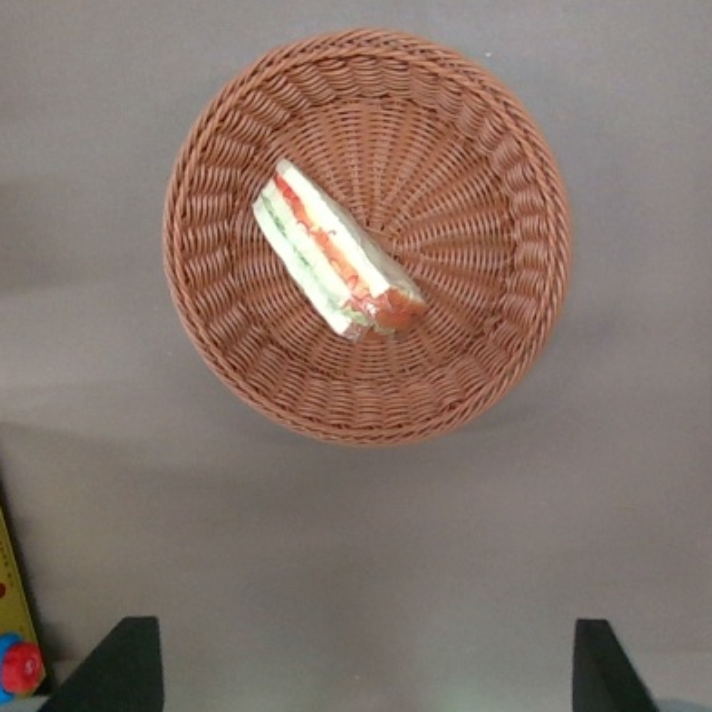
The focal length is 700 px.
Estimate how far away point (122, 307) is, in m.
0.569
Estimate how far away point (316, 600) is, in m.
0.657
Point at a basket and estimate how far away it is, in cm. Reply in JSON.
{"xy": [466, 350], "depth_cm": 56.4}
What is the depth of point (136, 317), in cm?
57.2
